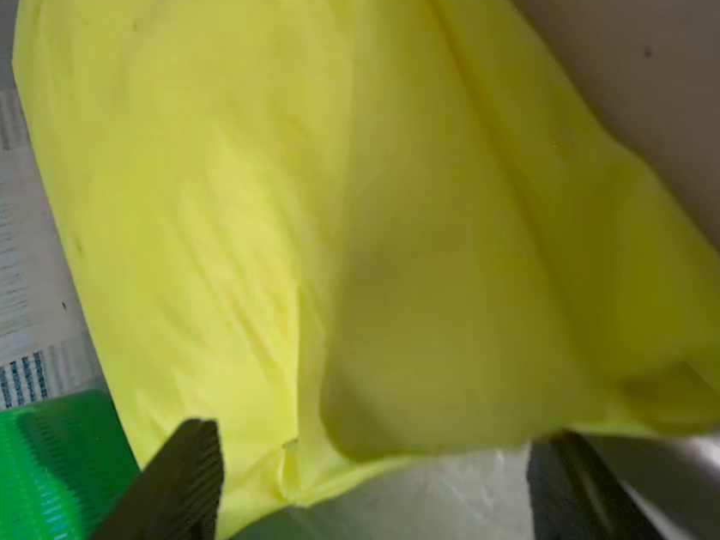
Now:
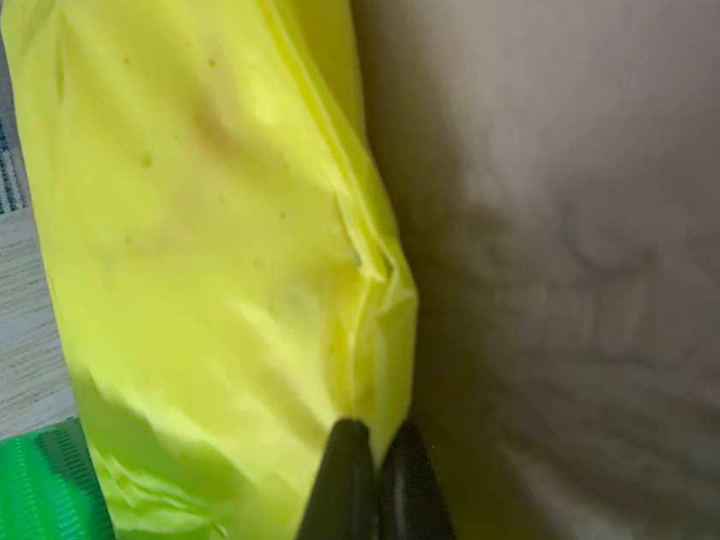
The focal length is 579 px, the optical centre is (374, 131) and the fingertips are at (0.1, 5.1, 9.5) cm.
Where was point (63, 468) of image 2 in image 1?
[49, 462]
